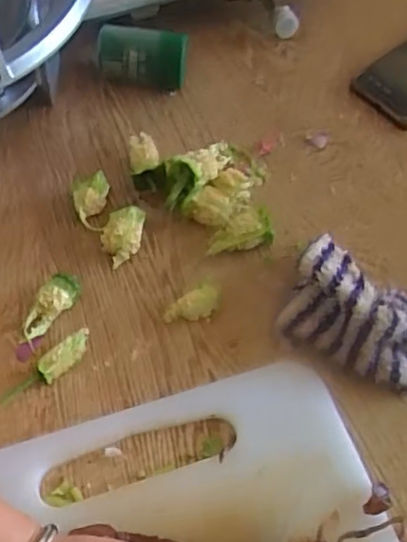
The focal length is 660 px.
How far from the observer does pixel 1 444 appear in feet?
1.51

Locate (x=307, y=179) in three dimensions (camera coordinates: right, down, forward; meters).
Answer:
(0.094, -0.082, 0.614)

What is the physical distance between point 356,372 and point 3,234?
12.14 inches

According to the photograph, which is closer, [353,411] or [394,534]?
[394,534]

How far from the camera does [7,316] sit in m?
0.51

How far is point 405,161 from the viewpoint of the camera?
0.64 m

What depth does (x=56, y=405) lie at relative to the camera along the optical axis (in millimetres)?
481

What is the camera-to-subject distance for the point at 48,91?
635 mm

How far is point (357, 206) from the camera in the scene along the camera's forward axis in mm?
604

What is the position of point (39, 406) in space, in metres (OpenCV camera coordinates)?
(-0.123, 0.101, 0.479)

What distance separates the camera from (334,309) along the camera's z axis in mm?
507

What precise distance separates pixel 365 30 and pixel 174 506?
1.764 ft

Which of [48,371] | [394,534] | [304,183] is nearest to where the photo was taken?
[394,534]

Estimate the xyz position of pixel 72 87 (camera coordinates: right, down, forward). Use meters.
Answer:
(-0.130, -0.181, 0.669)

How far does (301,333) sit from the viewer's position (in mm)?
508

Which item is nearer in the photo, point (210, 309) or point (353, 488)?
point (353, 488)

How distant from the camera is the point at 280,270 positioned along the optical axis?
55.7 centimetres

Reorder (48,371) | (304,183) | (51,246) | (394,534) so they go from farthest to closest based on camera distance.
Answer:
(304,183) → (51,246) → (48,371) → (394,534)

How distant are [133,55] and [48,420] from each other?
0.34 meters

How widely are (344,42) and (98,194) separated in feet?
1.08

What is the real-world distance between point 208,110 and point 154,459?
348 millimetres

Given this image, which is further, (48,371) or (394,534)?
(48,371)

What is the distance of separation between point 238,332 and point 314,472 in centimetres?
12.7
